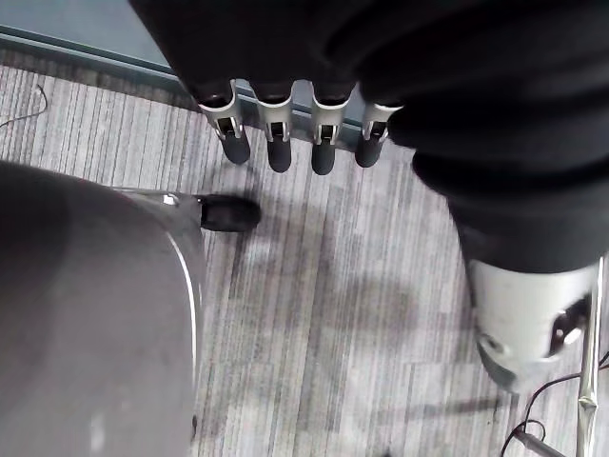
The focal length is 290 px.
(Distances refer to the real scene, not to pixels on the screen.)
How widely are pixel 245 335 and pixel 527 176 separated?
1.880 feet

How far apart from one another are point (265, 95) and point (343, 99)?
0.035 m

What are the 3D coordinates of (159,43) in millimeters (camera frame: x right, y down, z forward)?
(-40, -51, 75)

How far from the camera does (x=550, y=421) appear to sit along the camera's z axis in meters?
0.775

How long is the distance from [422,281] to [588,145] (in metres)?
0.651

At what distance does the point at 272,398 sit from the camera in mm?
584

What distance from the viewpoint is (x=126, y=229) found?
0.123 m

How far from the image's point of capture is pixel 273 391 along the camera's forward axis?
23.00 inches

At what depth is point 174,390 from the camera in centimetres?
14.2

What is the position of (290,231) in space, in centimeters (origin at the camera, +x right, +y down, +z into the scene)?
(-4.5, -1.1, 58.4)

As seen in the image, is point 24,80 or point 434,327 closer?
point 24,80

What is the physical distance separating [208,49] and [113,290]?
8.8 cm

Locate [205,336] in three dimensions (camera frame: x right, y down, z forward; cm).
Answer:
(-20.5, 18.8, 54.9)

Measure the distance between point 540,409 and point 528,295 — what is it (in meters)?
0.967

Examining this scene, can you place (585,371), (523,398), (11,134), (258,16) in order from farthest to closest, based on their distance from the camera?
(523,398) → (585,371) → (11,134) → (258,16)

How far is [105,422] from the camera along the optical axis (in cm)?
9.8

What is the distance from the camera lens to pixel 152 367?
0.124m

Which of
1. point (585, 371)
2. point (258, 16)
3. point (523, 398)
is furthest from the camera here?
point (523, 398)

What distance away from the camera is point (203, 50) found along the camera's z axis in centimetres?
7.5

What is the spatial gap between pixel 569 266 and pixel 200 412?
64.1 cm

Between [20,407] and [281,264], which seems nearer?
[20,407]

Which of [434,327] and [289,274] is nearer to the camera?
[289,274]

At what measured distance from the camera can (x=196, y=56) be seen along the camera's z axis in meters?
0.077
